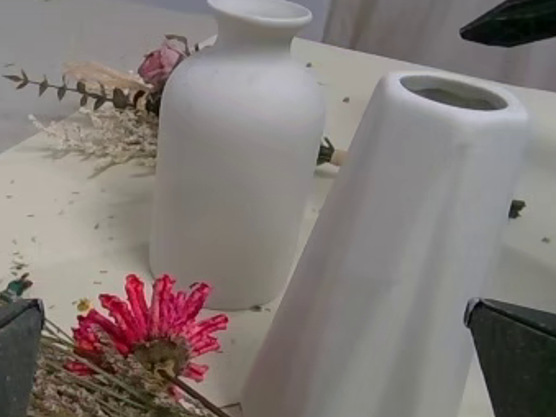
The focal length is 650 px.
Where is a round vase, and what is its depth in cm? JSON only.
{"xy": [241, 115], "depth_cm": 27.3}
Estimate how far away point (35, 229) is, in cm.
36.2
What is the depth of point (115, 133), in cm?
46.9
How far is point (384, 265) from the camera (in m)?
0.185
